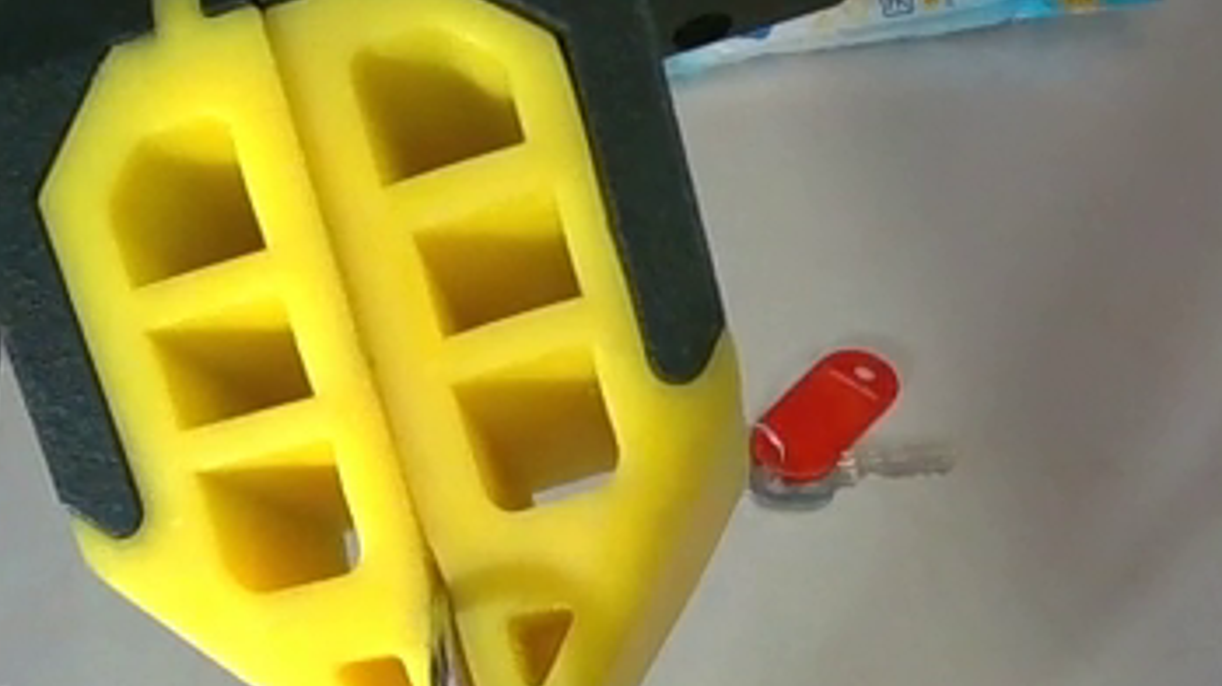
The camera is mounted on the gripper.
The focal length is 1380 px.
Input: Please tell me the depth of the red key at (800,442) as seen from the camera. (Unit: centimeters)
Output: 34.4 centimeters.
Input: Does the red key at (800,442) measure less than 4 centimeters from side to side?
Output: Yes.
